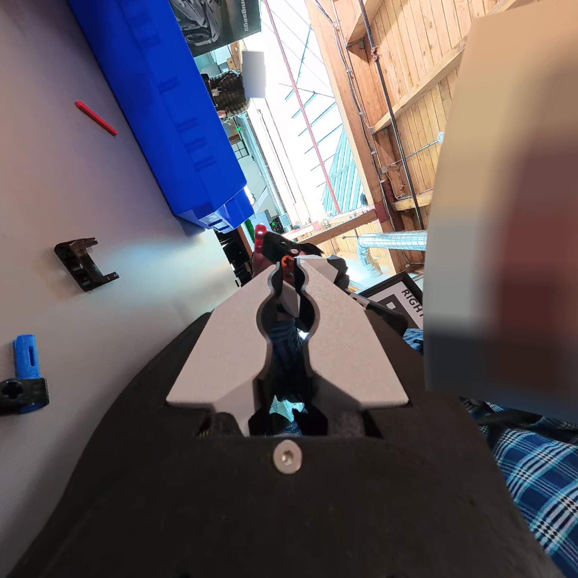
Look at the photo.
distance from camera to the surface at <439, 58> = 2.676 metres
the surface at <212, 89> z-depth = 1.541 metres
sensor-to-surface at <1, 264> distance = 0.086 metres
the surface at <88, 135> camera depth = 0.186 metres
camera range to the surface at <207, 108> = 0.284 metres
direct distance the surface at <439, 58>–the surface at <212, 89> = 2.739 metres
